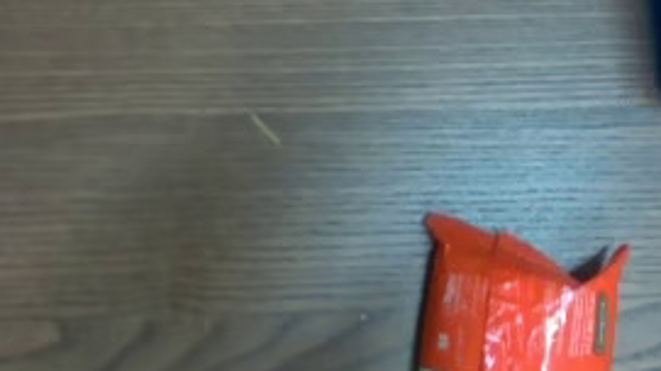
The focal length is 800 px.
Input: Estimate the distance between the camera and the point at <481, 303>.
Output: Relative to the camera, the point at <481, 303> sits at a depth of 12.7 in.
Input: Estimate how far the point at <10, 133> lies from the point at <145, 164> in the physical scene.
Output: The segment joining the point at <145, 164> and the point at <10, 133> has a length of 2.4 in.
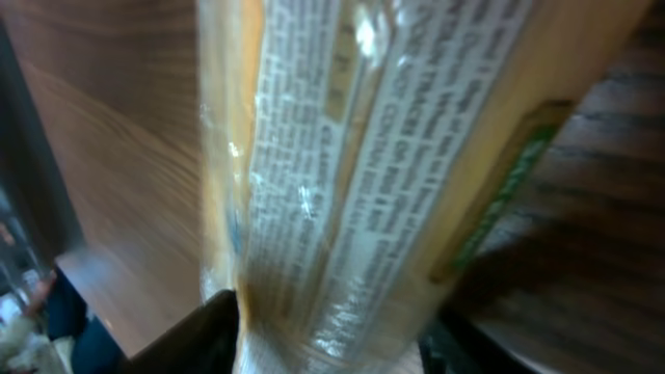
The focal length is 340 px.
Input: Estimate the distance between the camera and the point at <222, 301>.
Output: Relative to the camera, the point at <222, 301> sits at a depth of 3.3 in.
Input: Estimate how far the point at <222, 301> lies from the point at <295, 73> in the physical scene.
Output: The segment joining the point at <295, 73> and the point at <222, 301> has a length of 2.3 in.
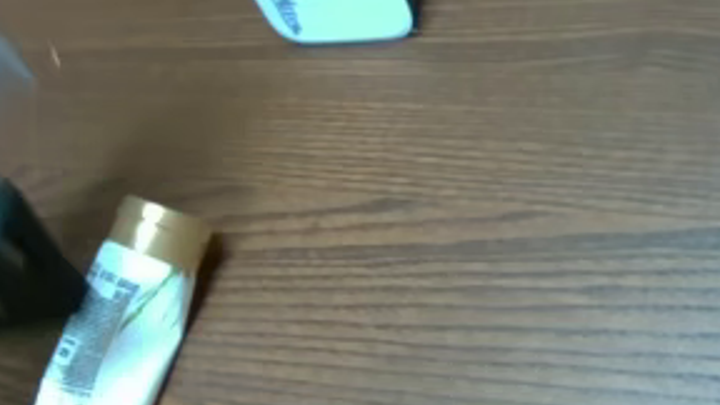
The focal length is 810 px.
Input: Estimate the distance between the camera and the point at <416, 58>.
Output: Relative to the camera, the point at <416, 58> sits at a depth of 17.9 in.
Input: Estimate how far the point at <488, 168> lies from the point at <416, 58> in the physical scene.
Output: The segment joining the point at <416, 58> and the point at <488, 168> has a length of 3.3 in.
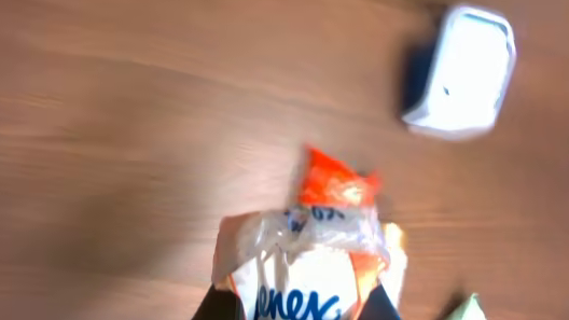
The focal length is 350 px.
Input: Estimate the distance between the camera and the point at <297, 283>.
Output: Relative to the camera, the point at <297, 283> sits at a depth of 2.8 in.
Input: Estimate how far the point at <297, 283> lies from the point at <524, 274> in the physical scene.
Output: The segment joining the point at <524, 274> and the point at <297, 283> has a length of 20.8 in.
